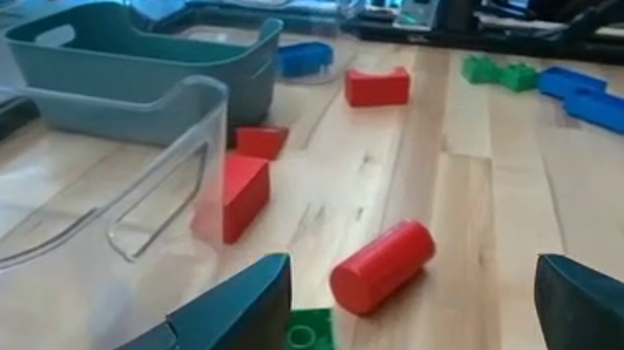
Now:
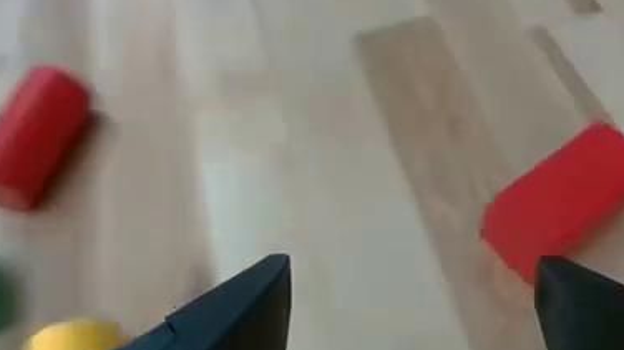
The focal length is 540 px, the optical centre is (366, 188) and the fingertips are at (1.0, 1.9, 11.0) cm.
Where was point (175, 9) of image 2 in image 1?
[495, 221]
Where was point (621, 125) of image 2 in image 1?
out of view
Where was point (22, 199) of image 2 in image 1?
[367, 303]
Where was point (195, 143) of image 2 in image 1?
[499, 320]
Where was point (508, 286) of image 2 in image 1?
out of view
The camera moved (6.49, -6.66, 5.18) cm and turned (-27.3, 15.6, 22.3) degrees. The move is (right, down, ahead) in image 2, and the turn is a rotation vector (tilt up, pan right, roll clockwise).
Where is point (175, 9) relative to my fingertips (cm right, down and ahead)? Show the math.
In image 1: (495, 221)
Lens distortion: small
Without the rotation = (495, 221) rotated by (27.3, -15.6, -22.3) degrees = (302, -70)
Disparity in x = 302 - 175 = 127 px
Pixels from centre = 302 - 366 = -64 px
Depth = (focal length * move right - pixels from centre * move ahead) / disparity = (540 * 6.49 - (-64) * 5.18) / 127 = (3504.6 - (-331.52)) / 127 = 3836.12 / 127 = 30.2 cm
Right of the camera = (x - centre x) * depth / focal length = (175 - 366) * 30.2 / 540 = -10.7 cm
Down from the camera = (y - centre y) * depth / focal length = (9 - 188) * 30.2 / 540 = -10.0 cm
Offset = (right, down, depth) - fingertips = (-10.7, -10.0, 30.2) - (1.0, 1.9, 11.0) = (-11.7, -11.9, 19.2) cm
Between the fingers? no
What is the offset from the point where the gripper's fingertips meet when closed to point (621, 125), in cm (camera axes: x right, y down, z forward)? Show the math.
In image 1: out of view, so can't triangulate
Depth ≈ 24.0 cm
Right of the camera = (x - centre x) * depth / focal length = (621 - 366) * 24.0 / 540 = 11.3 cm
Down from the camera = (y - centre y) * depth / focal length = (125 - 188) * 24.0 / 540 = -2.8 cm
Offset = (right, down, depth) - fingertips = (11.3, -2.8, 24.0) - (1.0, 1.9, 11.0) = (10.3, -4.7, 13.0) cm
Between the fingers? no
